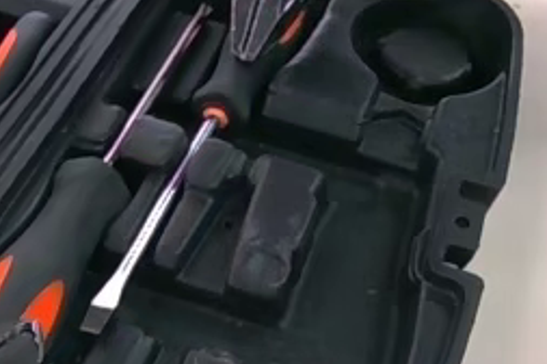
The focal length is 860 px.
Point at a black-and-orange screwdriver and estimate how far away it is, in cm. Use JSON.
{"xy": [31, 282], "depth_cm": 23.2}
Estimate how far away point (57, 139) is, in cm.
26.9
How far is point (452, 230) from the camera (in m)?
0.249
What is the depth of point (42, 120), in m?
0.269
